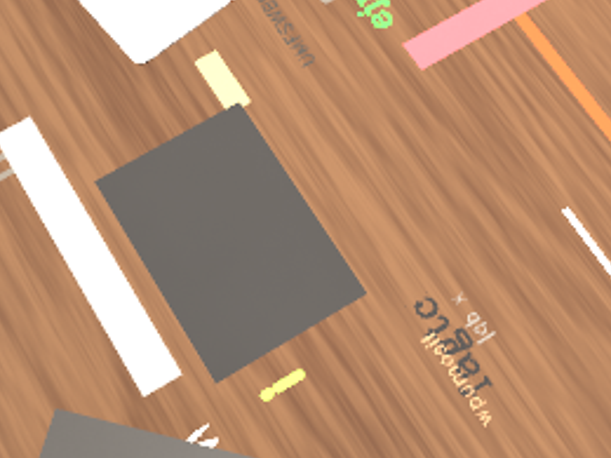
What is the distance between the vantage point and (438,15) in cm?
27.6

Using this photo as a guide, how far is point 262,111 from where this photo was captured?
0.266 metres

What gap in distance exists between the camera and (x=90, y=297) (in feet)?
0.807

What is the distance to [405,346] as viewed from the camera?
0.782 feet

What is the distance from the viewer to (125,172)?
0.260 meters
